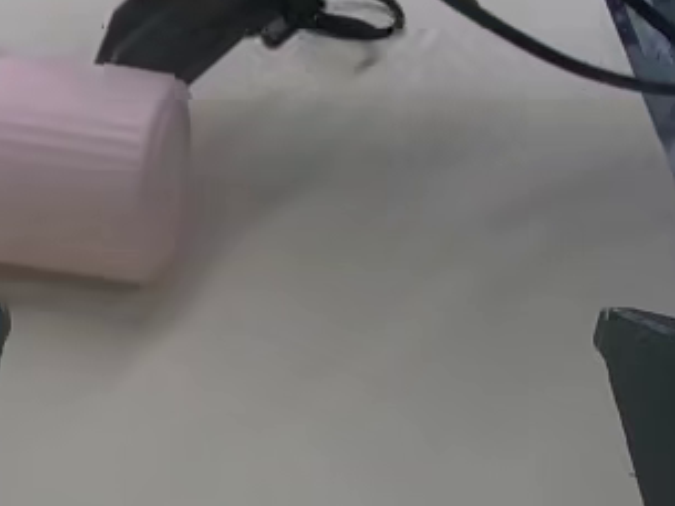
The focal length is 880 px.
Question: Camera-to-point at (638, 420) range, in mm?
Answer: 97 millimetres.

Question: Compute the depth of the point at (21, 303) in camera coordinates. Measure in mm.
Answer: 317 millimetres.

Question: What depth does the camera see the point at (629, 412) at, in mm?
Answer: 100 millimetres.

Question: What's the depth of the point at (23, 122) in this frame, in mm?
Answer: 284 millimetres.

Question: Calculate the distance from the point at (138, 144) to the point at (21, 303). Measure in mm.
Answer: 85 millimetres.

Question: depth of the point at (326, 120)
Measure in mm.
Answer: 411 millimetres.

